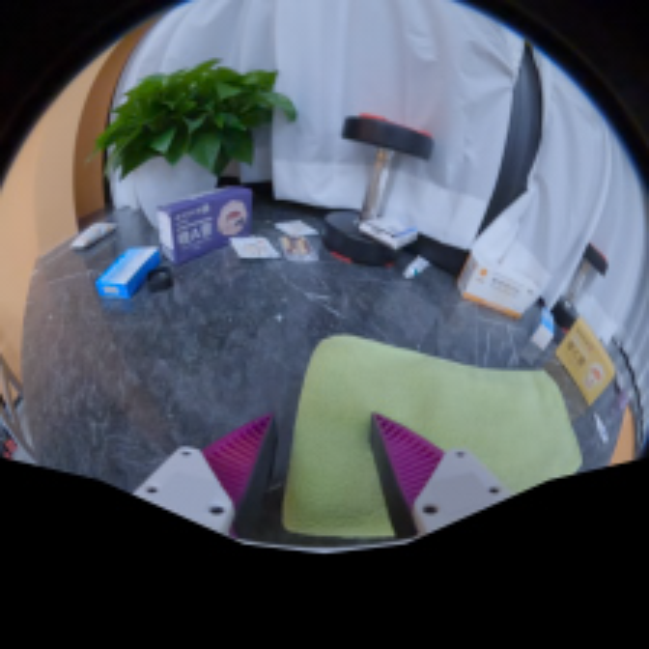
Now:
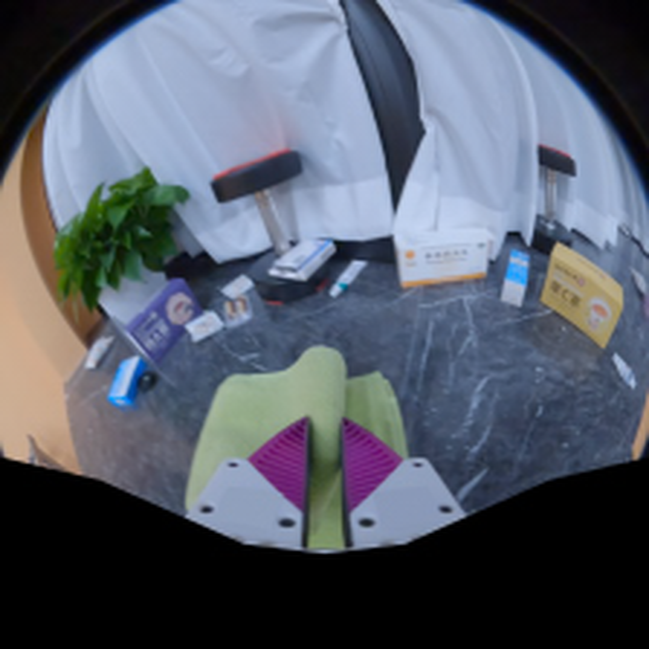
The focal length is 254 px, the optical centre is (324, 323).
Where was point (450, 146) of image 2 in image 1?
[538, 209]
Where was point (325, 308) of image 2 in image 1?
[398, 284]
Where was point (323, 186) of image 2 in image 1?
[427, 182]
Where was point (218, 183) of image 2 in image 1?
[360, 121]
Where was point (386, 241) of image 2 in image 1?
[461, 254]
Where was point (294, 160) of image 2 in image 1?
[428, 146]
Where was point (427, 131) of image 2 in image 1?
[529, 190]
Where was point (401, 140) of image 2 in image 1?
[507, 185]
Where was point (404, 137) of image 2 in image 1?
[509, 184]
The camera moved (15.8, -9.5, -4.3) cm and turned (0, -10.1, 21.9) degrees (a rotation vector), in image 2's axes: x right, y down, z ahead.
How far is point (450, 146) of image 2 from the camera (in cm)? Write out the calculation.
In image 1: (538, 209)
Lens distortion: too large to triangulate
Depth ≈ 29.4 cm
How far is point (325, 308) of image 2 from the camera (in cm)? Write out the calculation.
In image 1: (398, 284)
Lens distortion: small
Without the rotation = (398, 284) rotated by (0, 10.1, -21.9) degrees = (427, 246)
Parallax in x = 427 − 325 = 102 px
Pixels from centre = 427 − 324 = 103 px
Depth = (focal length × move right − pixels from centre × move ahead) ÷ parallax = (254 × 15.8 − 103 × (-4.3)) ÷ 102 = (4013.2 − (-442.9)) ÷ 102 = 4456.1 ÷ 102 = 43.7 cm
